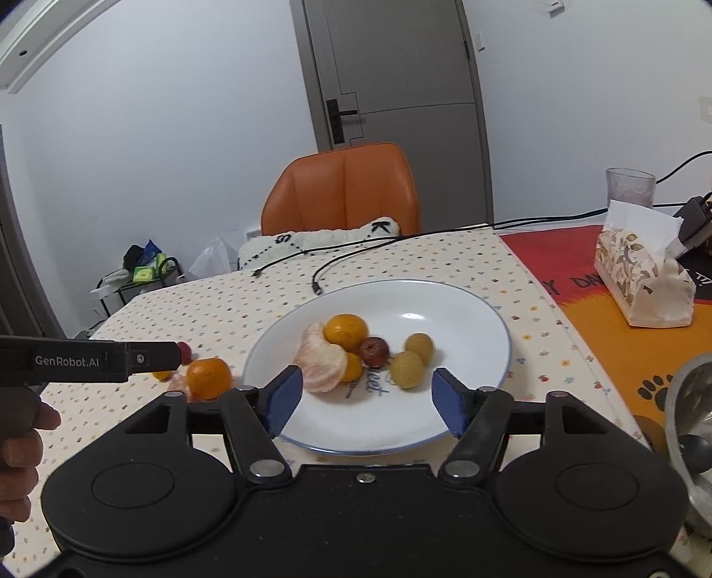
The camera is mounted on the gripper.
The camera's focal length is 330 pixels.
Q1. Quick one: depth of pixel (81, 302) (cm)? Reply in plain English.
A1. From the lens, pixel (81, 302) is about 193.5 centimetres away.

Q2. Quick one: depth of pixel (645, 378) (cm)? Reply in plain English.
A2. From the lens, pixel (645, 378) is about 19.5 centimetres away.

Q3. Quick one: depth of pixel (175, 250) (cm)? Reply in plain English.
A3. From the lens, pixel (175, 250) is about 180.0 centimetres away.

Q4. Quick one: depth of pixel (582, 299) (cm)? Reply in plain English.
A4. From the lens, pixel (582, 299) is about 31.4 centimetres away.

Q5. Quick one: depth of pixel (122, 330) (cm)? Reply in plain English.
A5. From the lens, pixel (122, 330) is about 44.7 centimetres away.

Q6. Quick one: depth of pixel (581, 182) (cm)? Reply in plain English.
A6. From the lens, pixel (581, 182) is about 84.9 centimetres away.

